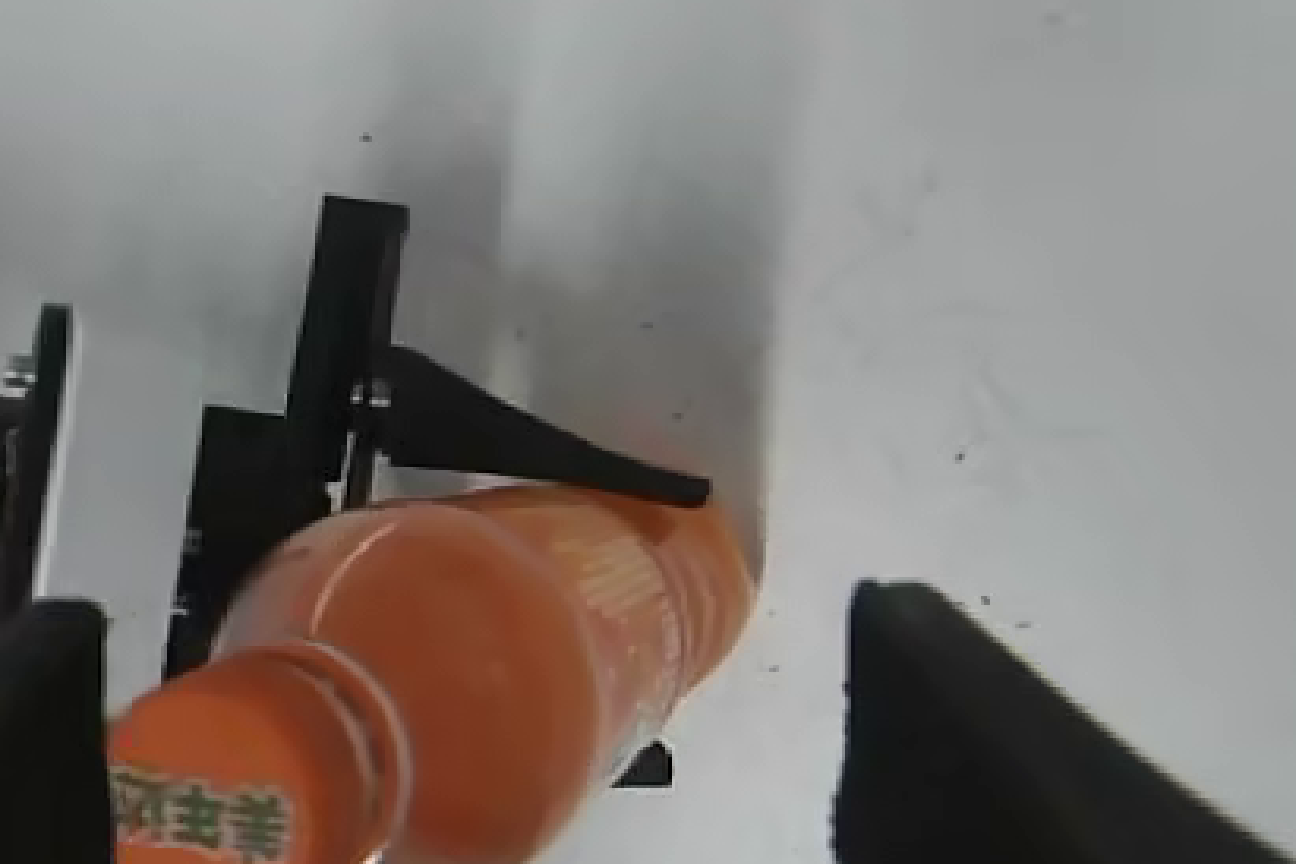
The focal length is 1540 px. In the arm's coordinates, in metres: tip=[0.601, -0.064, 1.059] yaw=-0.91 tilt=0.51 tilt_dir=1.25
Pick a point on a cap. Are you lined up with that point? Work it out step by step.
Cap: pixel (228, 805)
Spot straight below the gripper: (787, 481)
Offset right in the image: about -0.038 m
Offset up in the image: about -0.020 m
Image right, in the arm's axes = (cos(yaw), sin(yaw)) = (cos(-0.91), sin(-0.91)) = (0.614, -0.790)
Image up, in the arm's axes = (-sin(yaw), cos(yaw)) = (0.790, 0.614)
Move = offset right * image right + offset up * image up = -0.038 * (0.614, -0.790) + (-0.020) * (0.790, 0.614) = (-0.039, 0.018) m
Goal = tip + move = (0.601, -0.064) + (-0.039, 0.018) = (0.562, -0.046) m
Distance to move = sqrt((-0.039)^2 + 0.018^2) = 0.043 m
Lined up (within 0.02 m)? 0.043 >= 0.02, so no
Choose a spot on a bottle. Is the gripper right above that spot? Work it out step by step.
Bottle: pixel (518, 638)
Spot straight below the gripper: (787, 481)
Offset right in the image: about -0.020 m
Offset up in the image: about -0.009 m
Image right, in the arm's axes = (cos(yaw), sin(yaw)) = (cos(-0.91), sin(-0.91)) = (0.614, -0.790)
Image up, in the arm's axes = (-sin(yaw), cos(yaw)) = (0.790, 0.614)
Move = offset right * image right + offset up * image up = -0.020 * (0.614, -0.790) + (-0.009) * (0.790, 0.614) = (-0.019, 0.010) m
Goal = tip + move = (0.601, -0.064) + (-0.019, 0.010) = (0.582, -0.054) m
Distance to move = sqrt((-0.019)^2 + 0.010^2) = 0.021 m
Lined up (within 0.02 m)? 0.021 >= 0.02, so no
